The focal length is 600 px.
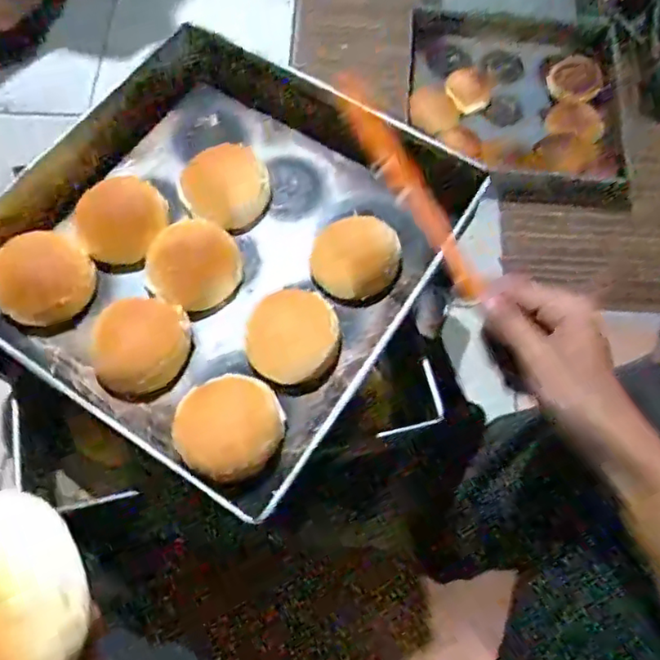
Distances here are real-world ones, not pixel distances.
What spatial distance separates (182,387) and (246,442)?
0.10 meters

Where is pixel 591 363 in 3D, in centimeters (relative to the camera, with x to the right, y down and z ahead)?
(16.7, 2.2, 38.2)

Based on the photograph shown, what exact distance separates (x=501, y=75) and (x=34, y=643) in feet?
4.39

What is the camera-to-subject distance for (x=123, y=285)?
0.67 meters

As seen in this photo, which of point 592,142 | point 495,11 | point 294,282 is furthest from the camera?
point 495,11

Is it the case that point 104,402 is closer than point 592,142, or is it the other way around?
point 104,402

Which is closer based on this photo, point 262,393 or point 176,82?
point 262,393

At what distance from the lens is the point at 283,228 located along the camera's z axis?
65.7 centimetres

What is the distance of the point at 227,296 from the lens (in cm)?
63.3

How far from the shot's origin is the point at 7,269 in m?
0.61

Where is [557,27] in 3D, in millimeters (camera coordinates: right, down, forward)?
(464, -617, 1219)

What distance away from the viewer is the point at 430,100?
122.6 cm

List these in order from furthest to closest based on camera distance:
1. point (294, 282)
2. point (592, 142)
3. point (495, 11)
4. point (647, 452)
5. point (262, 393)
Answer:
point (495, 11) > point (592, 142) > point (294, 282) > point (262, 393) > point (647, 452)

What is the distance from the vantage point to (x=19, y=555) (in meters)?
0.31

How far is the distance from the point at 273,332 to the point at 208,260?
99 millimetres

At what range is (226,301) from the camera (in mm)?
635

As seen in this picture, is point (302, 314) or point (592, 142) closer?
point (302, 314)

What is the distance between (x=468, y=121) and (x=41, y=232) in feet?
2.96

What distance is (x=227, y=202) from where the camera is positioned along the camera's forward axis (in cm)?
64.9

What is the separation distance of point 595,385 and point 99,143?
0.57m

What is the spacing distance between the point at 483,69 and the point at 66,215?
103.7 cm

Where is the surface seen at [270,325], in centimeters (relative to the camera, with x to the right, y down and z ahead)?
(-6.1, -0.5, 61.5)

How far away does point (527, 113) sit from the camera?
1273mm
